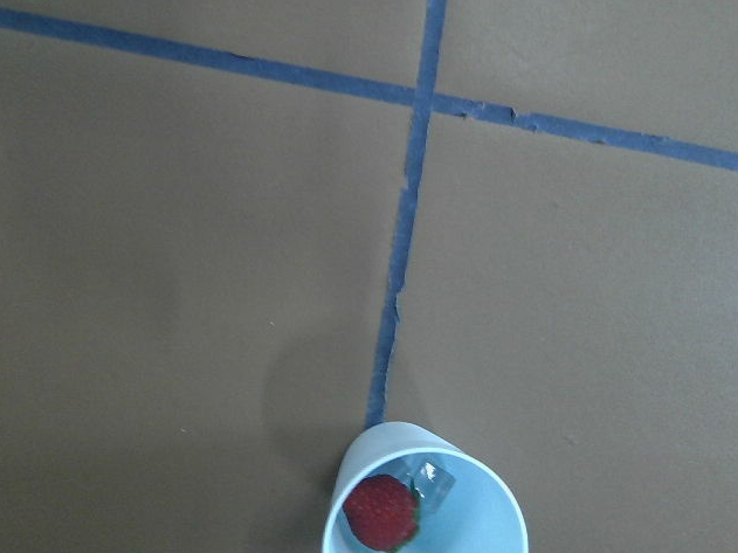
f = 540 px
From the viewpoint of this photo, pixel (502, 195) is 289 mm away.
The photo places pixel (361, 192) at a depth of 283 mm.
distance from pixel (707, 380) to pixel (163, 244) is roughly 300 mm
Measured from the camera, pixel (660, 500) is 294 mm away.
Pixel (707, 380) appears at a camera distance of 298 mm.
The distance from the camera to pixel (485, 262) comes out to 288 mm.
